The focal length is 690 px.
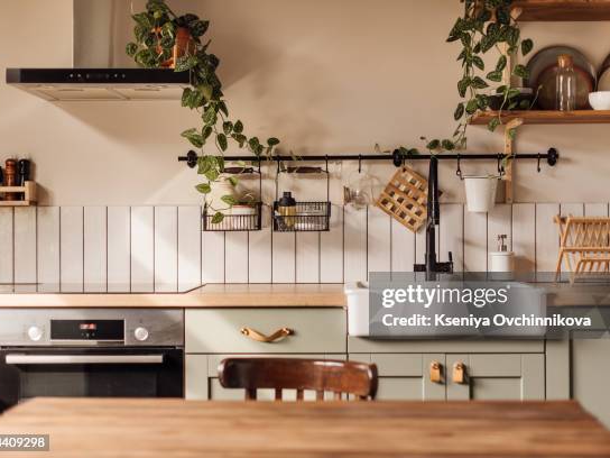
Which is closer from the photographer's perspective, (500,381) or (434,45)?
(500,381)

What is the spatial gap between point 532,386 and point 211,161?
1.49m

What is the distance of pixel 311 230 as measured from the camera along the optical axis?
289cm

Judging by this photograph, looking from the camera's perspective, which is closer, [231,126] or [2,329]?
[2,329]

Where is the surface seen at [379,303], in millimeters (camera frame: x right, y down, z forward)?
(251, 251, 2333)

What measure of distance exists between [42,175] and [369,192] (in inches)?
56.5

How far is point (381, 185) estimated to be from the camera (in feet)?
9.90

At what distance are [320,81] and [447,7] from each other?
64cm

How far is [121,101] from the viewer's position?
120 inches

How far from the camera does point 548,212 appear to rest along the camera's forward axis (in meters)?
2.98

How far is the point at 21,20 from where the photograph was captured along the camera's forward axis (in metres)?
3.06

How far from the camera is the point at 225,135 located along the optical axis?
2987 millimetres

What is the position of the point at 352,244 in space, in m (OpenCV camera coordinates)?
(0.21, 0.07, 3.01)

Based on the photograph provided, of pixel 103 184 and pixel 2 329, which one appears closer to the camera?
pixel 2 329

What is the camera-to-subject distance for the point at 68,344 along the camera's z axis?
243cm

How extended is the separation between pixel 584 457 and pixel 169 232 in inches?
90.4

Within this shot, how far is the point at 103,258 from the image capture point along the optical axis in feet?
9.95

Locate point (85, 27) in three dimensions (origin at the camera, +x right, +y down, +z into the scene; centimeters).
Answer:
(-92, -85, 292)

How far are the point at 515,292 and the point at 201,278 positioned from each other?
1343mm

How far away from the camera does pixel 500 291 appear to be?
236cm

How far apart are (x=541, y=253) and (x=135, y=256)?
5.76ft
